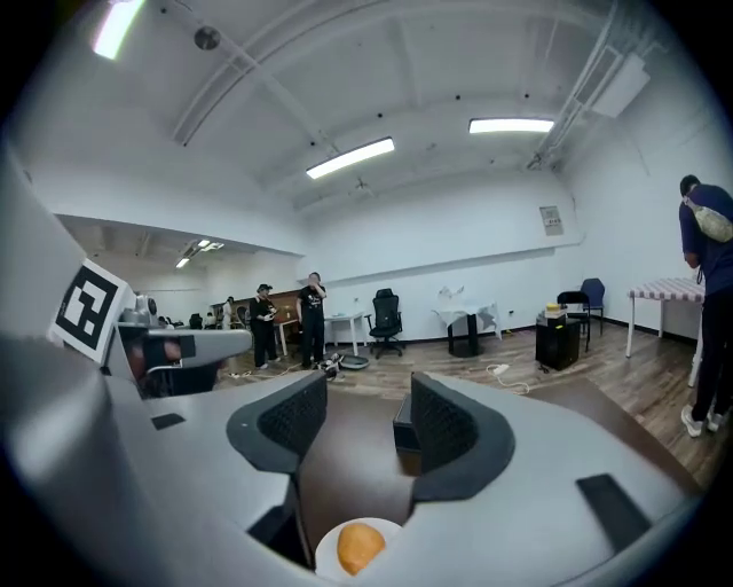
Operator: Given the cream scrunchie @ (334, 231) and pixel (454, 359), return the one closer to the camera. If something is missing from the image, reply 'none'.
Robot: none
Operator: Give a pixel on a black box, and its distance along the optical axis in meters. If something is missing from the image, reply 'none'.
Robot: (402, 436), 0.34 m
Operator: I need the actual distance from pixel (324, 260) to pixel (278, 226), not the on-screen one. (in meters)
Robot: I get 1.34 m.
Operator: Tell me the distance between the camera and pixel (502, 306). (in meters)
Robot: 2.94 m.
